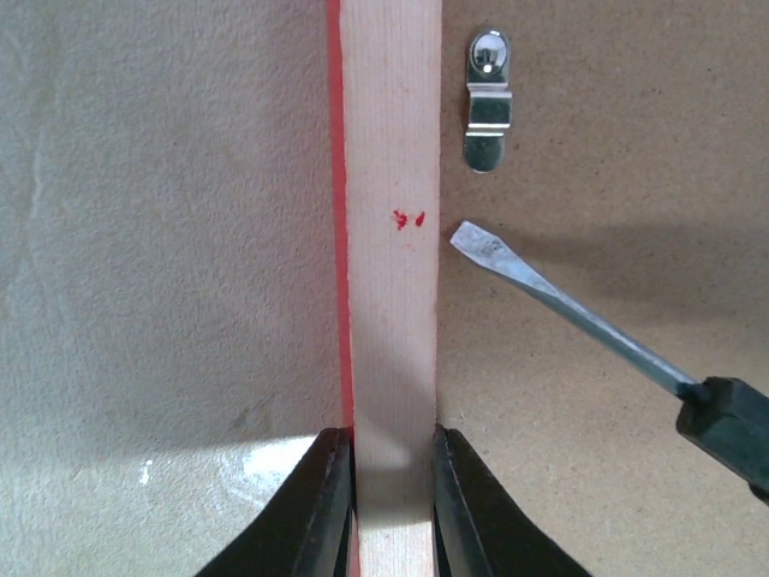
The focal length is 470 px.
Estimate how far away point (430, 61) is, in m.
0.069
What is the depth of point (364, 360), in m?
0.080
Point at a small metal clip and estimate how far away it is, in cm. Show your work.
Position in the image: (489, 119)
Opposite edges: (487, 171), (491, 29)
Apparent size = √((491 - 487)² + (171 - 29)²) = 142 px
Actual size ≈ 2.4 cm
Depth = focal length × actual size / apparent size = 470 × 2.4 / 142 = 7.9 cm
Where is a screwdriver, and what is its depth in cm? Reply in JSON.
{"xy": [725, 414], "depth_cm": 7.0}
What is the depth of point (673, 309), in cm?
10.3
